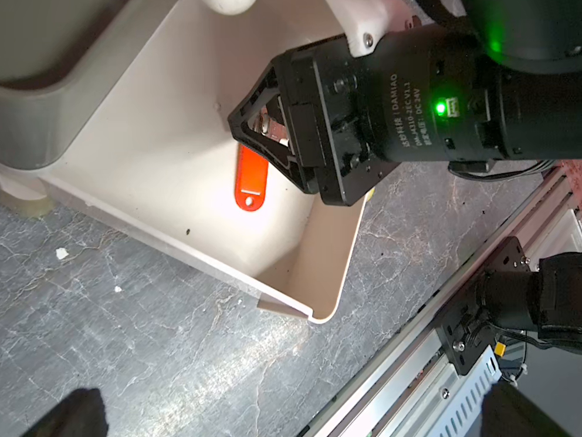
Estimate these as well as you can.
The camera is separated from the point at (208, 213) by 25.0 cm.
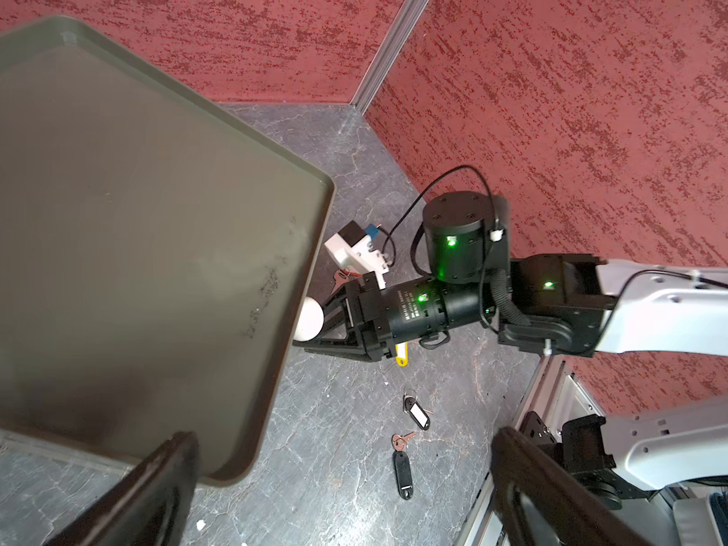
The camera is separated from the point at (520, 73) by 60.9 cm.
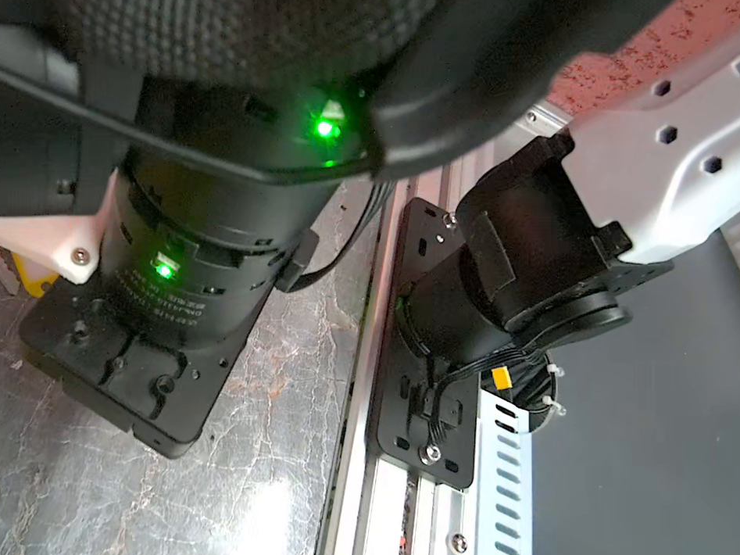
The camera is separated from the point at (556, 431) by 42.2 cm.
